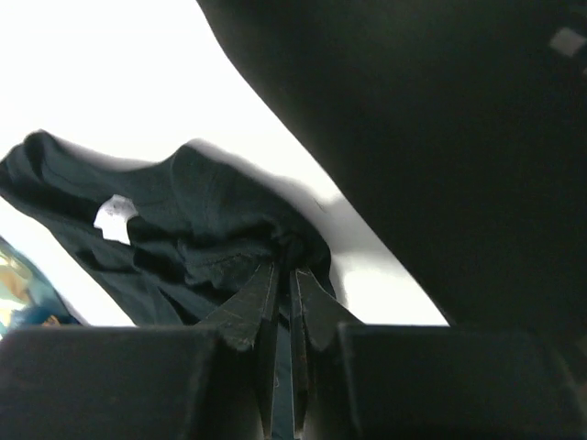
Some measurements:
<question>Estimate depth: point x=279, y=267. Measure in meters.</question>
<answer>0.135 m</answer>
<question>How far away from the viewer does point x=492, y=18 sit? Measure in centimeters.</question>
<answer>6.8 cm</answer>
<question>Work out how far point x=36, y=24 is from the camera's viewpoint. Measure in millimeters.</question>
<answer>160 mm</answer>
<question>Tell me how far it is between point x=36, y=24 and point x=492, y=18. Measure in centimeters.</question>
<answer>18.4 cm</answer>
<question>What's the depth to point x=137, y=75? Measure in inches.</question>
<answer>5.7 in</answer>
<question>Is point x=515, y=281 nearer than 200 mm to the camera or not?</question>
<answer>yes</answer>
